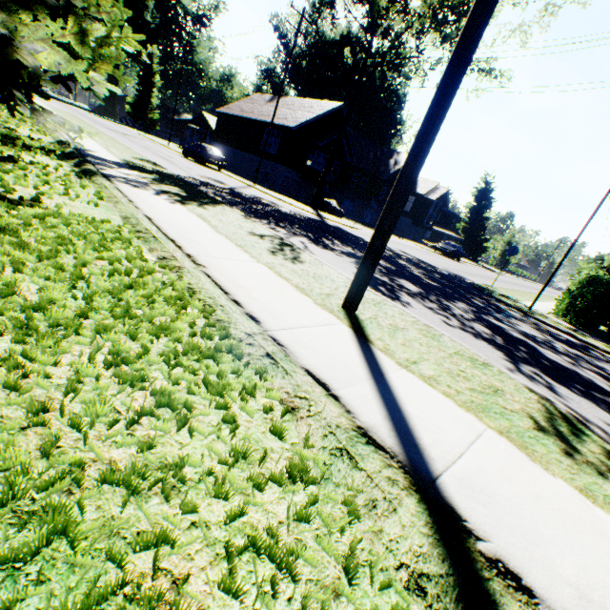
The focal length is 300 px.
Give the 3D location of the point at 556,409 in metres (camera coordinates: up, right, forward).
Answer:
(-1.19, 2.87, 3.48)

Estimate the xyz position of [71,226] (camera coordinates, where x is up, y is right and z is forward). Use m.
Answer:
(0.90, -2.68, 3.50)

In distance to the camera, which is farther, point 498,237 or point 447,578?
point 498,237

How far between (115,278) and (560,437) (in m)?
4.37

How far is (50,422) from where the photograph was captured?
1.39 m

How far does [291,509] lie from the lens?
1423mm

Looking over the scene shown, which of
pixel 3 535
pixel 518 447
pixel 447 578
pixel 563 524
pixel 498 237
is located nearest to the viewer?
pixel 3 535

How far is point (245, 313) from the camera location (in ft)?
9.52

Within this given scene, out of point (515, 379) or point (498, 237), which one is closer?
point (515, 379)

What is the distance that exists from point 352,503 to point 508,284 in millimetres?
32024

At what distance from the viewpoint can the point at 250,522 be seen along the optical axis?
4.28 ft

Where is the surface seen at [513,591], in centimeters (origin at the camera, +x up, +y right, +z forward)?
(-125, 91, 133)

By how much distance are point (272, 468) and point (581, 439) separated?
10.6 feet

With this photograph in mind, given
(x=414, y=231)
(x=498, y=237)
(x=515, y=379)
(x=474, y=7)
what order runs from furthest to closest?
(x=498, y=237), (x=414, y=231), (x=515, y=379), (x=474, y=7)

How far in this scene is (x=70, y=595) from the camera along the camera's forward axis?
0.93m

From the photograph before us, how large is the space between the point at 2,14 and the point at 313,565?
4687 mm

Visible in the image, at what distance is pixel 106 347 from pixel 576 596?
111 inches

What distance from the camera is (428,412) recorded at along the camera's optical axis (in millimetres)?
2439

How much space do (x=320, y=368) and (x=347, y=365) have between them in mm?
320

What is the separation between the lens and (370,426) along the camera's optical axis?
2.02 meters

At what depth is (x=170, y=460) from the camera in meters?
1.43

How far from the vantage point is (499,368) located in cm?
411

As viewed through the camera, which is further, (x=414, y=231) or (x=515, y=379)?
(x=414, y=231)
